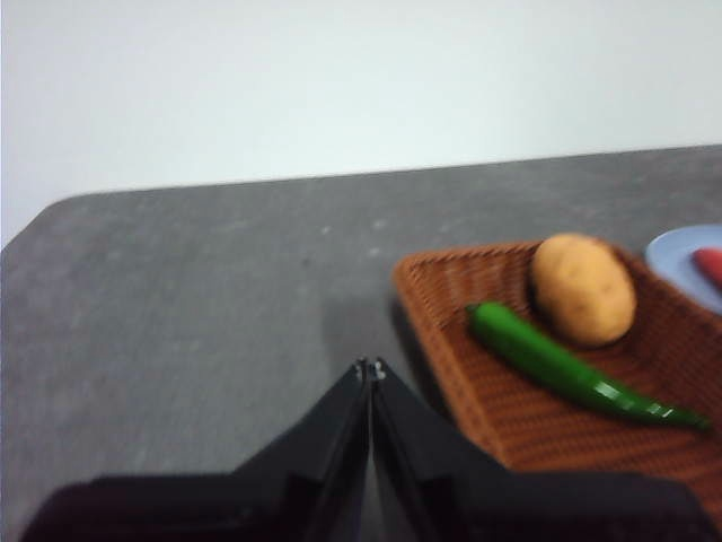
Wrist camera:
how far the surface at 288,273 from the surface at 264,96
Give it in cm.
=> 31.8 cm
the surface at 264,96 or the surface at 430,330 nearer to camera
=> The surface at 430,330
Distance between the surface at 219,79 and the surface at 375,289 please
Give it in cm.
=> 40.3 cm
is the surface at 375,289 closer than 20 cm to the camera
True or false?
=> False
